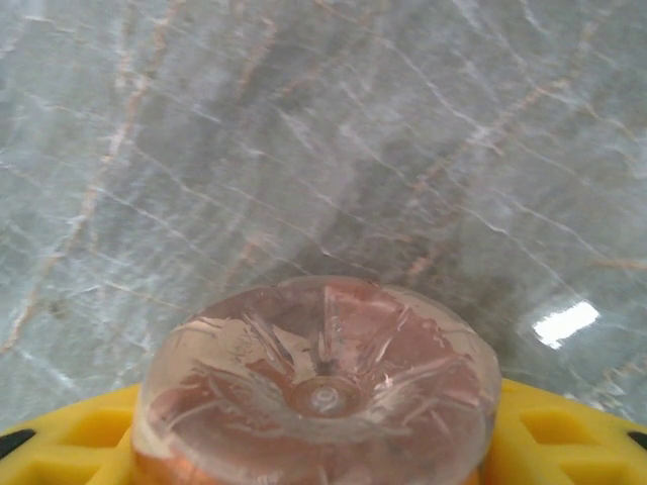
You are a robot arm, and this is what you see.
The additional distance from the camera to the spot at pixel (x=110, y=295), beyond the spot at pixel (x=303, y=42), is 0.8 in.
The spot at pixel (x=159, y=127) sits 4.2 in from the camera.
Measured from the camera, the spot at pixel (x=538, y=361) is 3.8 in away.
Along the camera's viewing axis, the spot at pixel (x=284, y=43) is 3.8 in out.
